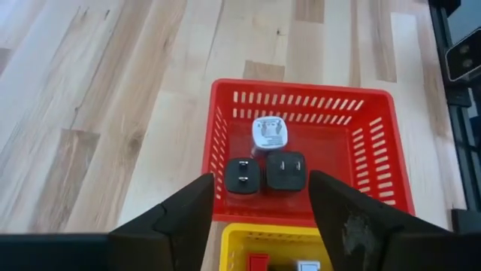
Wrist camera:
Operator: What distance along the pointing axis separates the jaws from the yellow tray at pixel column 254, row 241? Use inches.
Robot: 2.2 inches
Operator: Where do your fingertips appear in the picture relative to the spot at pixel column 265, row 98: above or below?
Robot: Below
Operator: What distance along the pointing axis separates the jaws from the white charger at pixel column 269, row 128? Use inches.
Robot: 4.2 inches
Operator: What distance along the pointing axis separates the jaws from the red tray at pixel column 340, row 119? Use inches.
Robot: 5.4 inches
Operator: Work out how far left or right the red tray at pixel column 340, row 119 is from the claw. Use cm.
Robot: Right: 8.6 centimetres
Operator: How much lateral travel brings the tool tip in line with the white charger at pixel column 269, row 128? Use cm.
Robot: Right: 1.3 centimetres
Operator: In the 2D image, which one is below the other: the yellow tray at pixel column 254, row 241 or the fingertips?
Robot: The yellow tray at pixel column 254, row 241
